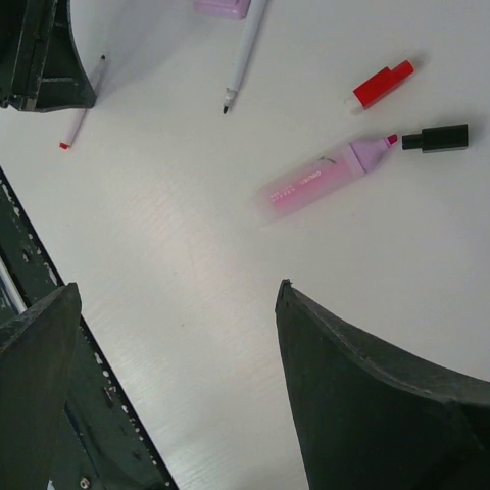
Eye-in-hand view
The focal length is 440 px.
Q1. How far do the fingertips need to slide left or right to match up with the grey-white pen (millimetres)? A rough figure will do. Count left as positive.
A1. -44

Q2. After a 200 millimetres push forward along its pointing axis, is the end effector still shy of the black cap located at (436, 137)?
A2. nope

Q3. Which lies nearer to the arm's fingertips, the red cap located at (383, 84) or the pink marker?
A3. pink marker

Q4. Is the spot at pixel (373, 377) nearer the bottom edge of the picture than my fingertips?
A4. yep

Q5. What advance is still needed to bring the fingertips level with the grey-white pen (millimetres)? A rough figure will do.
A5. 214

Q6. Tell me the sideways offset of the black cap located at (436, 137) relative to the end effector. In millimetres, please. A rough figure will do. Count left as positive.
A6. -148

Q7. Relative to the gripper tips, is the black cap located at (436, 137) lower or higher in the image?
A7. higher

